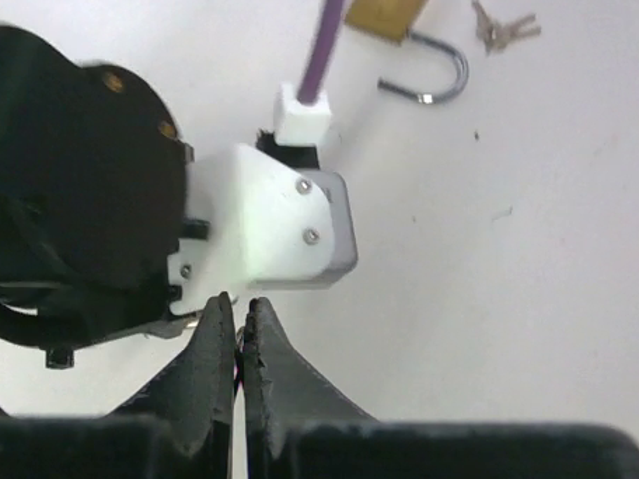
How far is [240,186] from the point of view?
8.41 inches

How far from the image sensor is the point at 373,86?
480 mm

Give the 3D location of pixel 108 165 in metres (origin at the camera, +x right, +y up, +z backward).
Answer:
(-0.052, 0.018, -0.144)

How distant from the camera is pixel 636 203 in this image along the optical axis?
43.6 cm

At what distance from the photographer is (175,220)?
0.166 m

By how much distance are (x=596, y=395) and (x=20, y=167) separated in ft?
1.215

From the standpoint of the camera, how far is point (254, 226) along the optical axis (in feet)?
0.691

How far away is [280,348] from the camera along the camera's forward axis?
0.107m

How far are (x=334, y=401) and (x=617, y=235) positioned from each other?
39.5 cm

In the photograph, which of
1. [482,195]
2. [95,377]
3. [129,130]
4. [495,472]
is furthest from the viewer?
[482,195]

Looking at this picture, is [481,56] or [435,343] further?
[481,56]

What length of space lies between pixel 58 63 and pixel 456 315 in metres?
0.328

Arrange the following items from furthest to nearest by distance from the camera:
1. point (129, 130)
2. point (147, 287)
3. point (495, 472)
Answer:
point (147, 287)
point (129, 130)
point (495, 472)

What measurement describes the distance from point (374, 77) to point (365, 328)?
0.200 meters

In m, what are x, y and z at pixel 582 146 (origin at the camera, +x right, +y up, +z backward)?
(0.185, 0.066, -0.454)

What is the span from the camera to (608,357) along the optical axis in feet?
1.305

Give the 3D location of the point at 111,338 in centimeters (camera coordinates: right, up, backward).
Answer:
(-9.1, -4.3, -25.4)

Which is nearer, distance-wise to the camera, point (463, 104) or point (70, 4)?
point (463, 104)

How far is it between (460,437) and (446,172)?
42.6cm

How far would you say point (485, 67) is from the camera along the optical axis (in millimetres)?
482

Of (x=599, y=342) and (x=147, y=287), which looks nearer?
(x=147, y=287)

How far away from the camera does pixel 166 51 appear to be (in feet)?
1.645

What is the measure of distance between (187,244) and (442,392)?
0.225 metres
